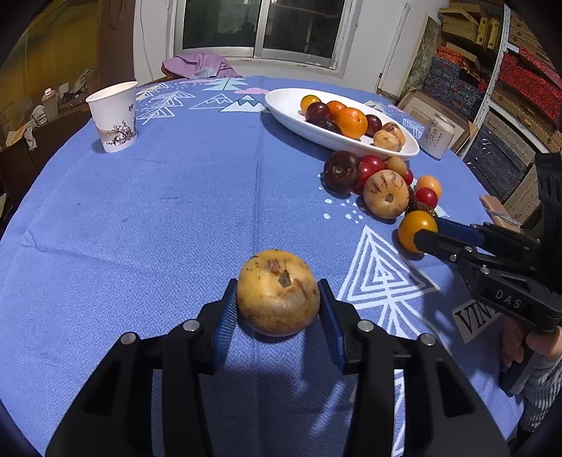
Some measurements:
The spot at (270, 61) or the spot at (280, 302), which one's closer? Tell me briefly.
the spot at (280, 302)
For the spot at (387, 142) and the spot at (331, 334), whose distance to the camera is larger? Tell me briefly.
The spot at (387, 142) is the more distant one.
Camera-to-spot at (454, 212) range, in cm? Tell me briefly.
Depth: 23.4 cm.
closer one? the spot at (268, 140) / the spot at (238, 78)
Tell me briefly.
Looks like the spot at (268, 140).
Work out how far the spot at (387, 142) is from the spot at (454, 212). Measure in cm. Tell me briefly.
It's about 14.2 cm.
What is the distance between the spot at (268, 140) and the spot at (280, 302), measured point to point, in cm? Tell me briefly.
22.0 cm
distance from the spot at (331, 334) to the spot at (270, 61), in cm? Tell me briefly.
It's about 148.2 cm.
